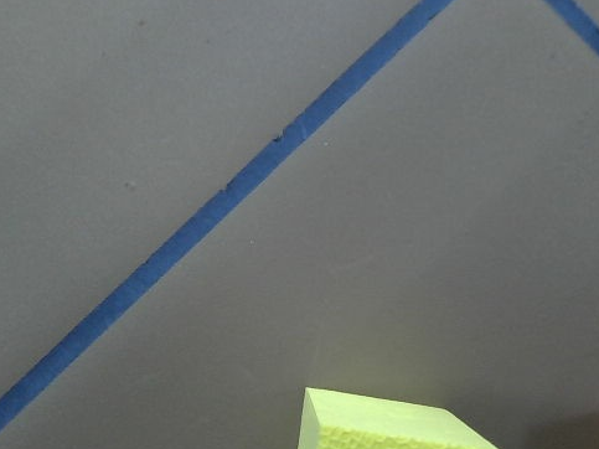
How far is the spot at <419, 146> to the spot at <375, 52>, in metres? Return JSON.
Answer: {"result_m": 0.046}
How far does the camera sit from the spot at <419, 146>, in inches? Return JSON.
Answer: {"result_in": 10.0}
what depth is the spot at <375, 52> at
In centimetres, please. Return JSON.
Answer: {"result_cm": 25.7}
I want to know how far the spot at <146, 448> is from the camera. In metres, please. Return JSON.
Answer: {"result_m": 0.236}
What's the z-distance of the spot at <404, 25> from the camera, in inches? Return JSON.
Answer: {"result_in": 10.2}
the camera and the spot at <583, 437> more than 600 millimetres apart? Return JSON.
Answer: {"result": false}
